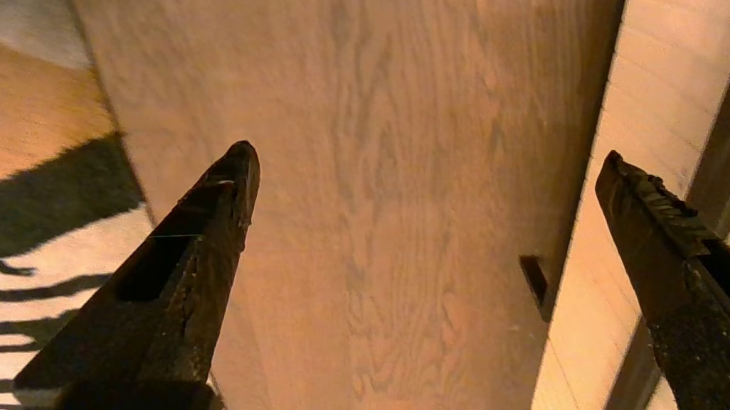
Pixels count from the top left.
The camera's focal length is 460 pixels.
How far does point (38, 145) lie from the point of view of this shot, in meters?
0.471 meters

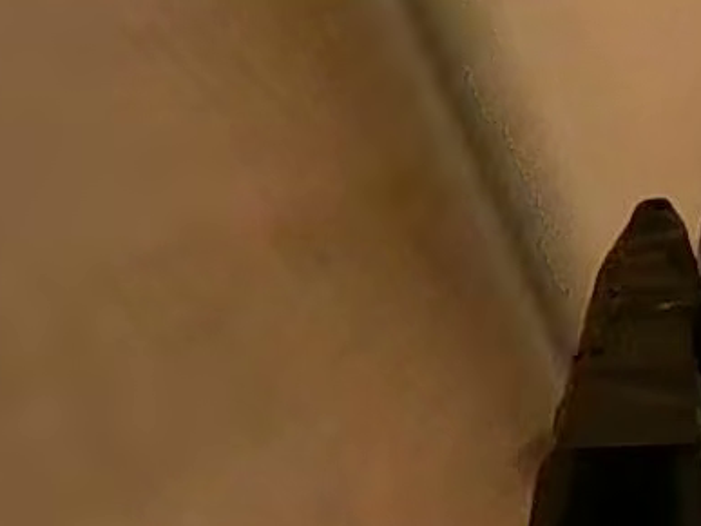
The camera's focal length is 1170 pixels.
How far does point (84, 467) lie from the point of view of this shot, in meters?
0.556 meters

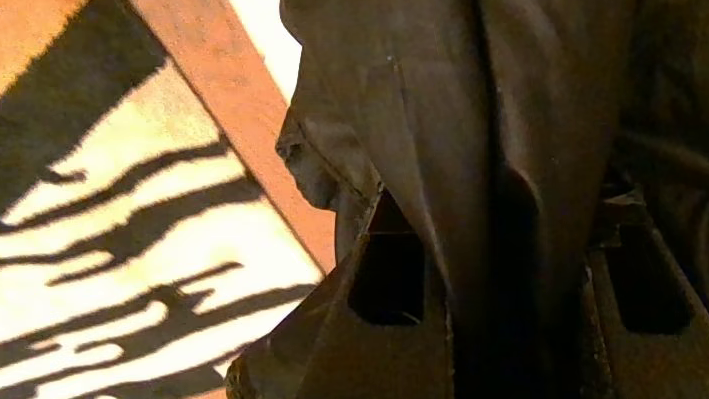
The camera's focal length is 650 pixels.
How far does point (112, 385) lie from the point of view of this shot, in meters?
0.953 meters

